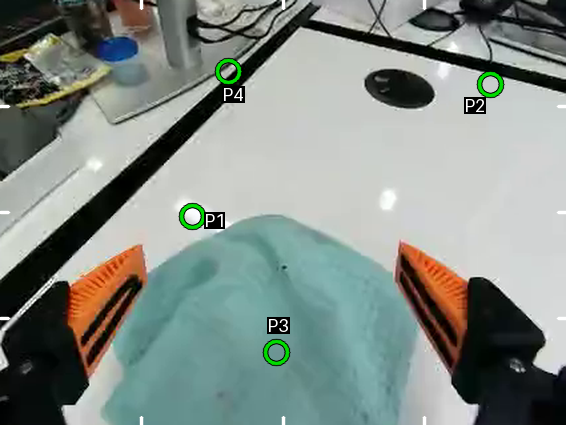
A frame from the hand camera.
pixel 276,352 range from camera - 19 cm
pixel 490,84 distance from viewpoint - 43 cm
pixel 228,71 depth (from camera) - 43 cm
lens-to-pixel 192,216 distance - 27 cm
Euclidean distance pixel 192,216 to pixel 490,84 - 43 cm
